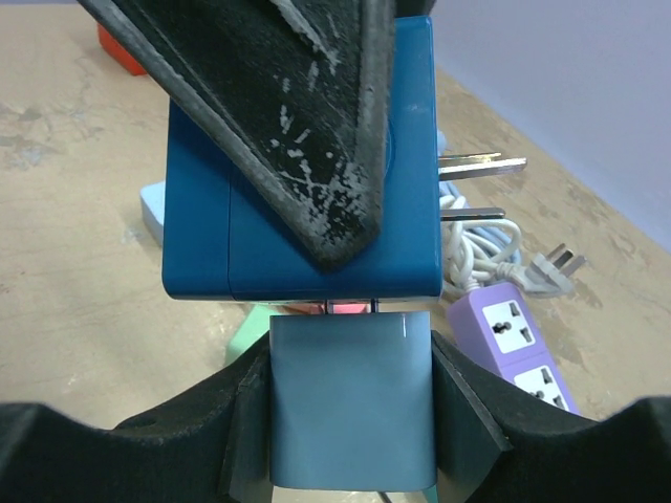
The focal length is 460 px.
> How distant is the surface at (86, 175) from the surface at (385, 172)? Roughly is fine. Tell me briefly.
roughly 14 in
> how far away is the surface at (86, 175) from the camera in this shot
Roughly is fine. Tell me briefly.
14 in or so.
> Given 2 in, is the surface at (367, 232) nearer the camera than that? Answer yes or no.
No
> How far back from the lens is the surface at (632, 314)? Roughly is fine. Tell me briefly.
17 in.
